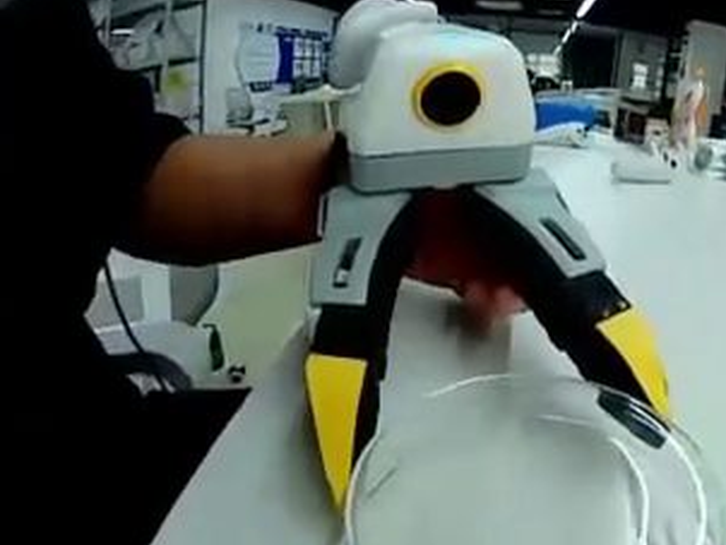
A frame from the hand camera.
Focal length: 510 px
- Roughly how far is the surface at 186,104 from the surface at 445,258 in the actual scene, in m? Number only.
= 4.904
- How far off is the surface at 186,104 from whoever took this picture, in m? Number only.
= 4.510
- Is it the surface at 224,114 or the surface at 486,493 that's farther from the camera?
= surface at 224,114
